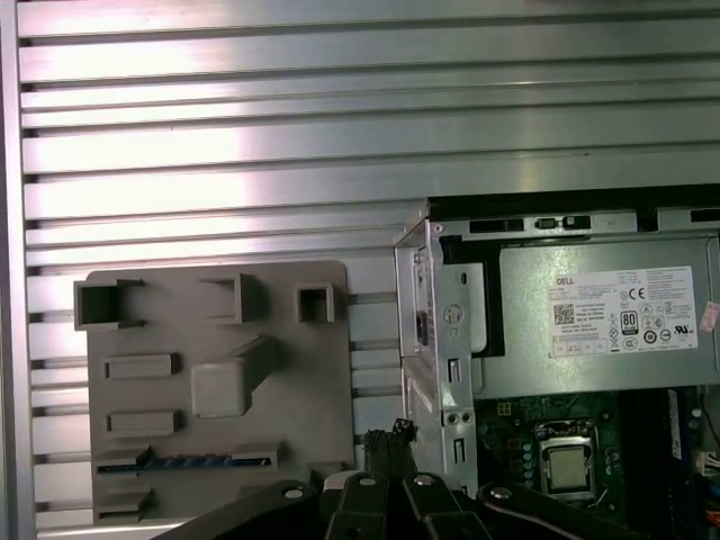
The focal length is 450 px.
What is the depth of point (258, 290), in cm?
37.5
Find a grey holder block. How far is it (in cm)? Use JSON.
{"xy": [223, 385], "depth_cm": 23.4}
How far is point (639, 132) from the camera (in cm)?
39.2
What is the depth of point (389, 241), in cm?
38.4
